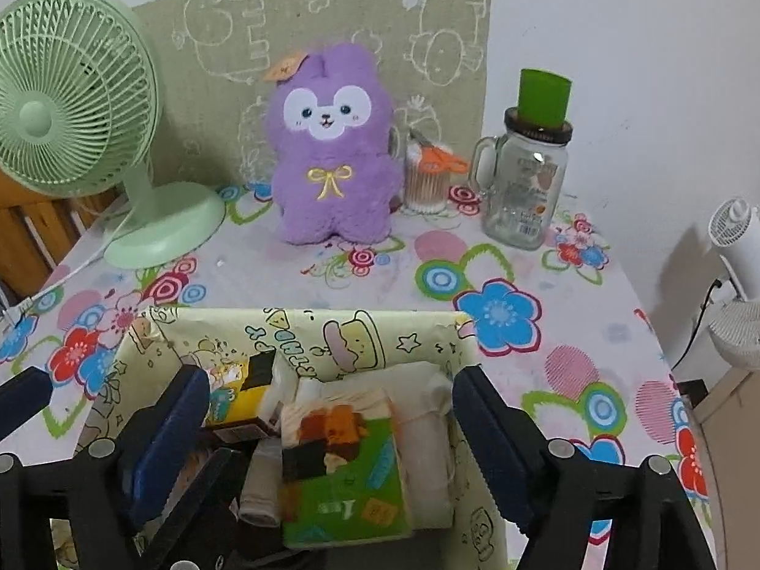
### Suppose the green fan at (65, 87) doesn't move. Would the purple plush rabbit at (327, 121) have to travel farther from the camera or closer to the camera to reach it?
closer

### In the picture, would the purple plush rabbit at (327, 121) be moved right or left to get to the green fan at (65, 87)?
left

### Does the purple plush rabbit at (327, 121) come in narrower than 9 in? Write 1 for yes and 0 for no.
1

